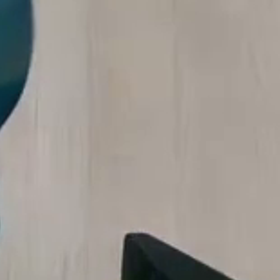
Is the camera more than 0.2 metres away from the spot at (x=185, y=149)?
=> Yes.
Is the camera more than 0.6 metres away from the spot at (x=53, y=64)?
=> No.
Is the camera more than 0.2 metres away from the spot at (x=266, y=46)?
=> Yes.
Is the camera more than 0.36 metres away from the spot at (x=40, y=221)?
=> No.
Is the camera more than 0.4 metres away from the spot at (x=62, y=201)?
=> No.
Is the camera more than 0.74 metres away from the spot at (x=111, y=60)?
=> No.
